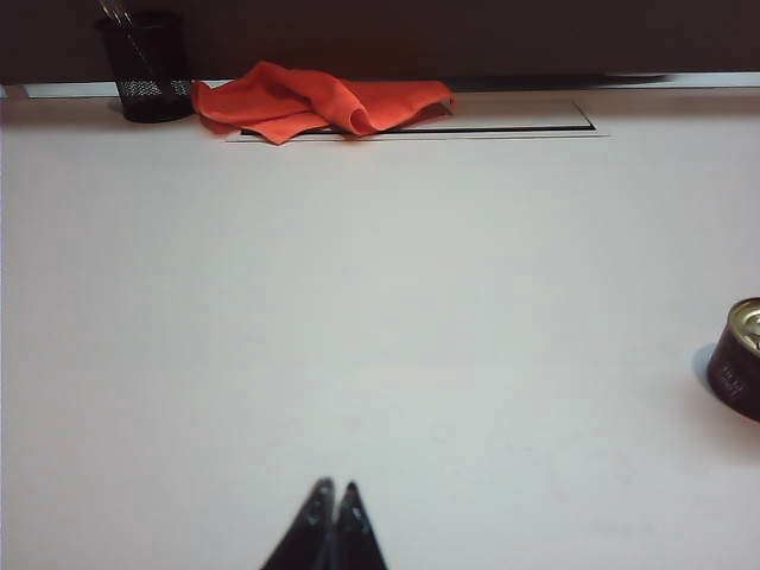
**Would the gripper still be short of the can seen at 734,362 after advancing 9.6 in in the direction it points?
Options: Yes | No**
No

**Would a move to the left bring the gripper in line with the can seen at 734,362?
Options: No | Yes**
No

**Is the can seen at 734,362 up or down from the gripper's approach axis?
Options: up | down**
down

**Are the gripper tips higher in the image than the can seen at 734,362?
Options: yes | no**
no

